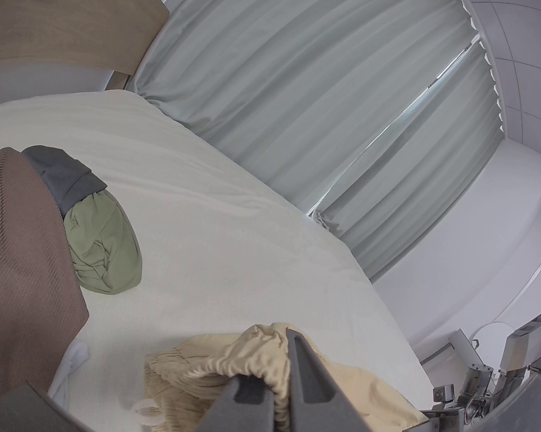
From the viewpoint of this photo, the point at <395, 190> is 1406 mm away.
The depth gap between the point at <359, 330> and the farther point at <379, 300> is 517 mm.
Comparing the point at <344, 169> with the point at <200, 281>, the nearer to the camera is the point at <200, 281>.
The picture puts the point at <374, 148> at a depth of 1179 mm.
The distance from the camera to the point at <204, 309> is 237 mm.
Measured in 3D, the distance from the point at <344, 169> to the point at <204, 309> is 1271 mm.
